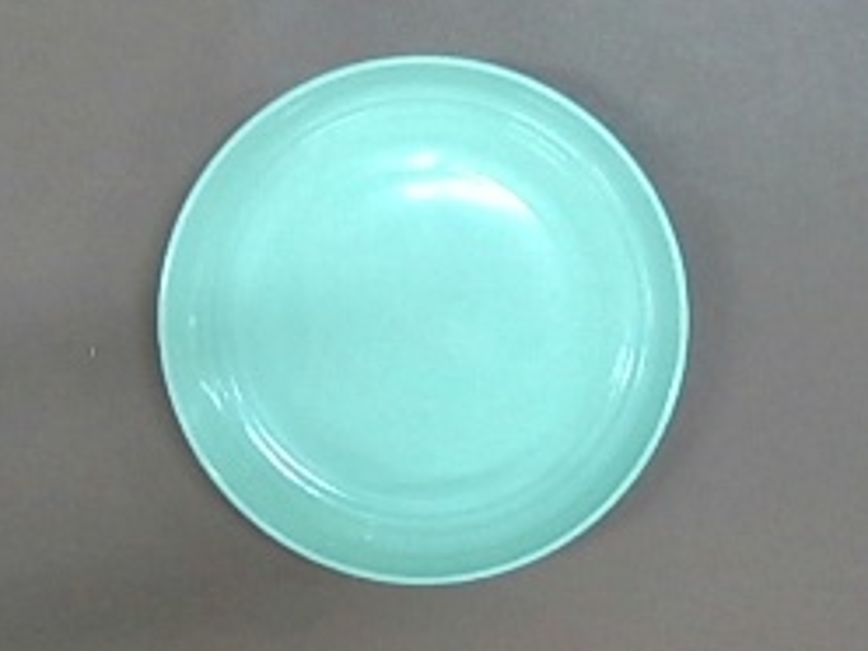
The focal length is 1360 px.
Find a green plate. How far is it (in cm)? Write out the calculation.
Position in the image: (428, 285)
Edge pixels: (305, 84), (540, 553)
Apparent size = √((540 − 305)² + (553 − 84)²) = 525 px
True size ≈ 19.8 cm
Depth = focal length × true size ÷ apparent size = 1360 × 19.8 ÷ 525 = 51.3 cm
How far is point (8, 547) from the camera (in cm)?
55.1
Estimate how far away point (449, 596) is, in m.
0.559
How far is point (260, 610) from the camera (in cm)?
55.9
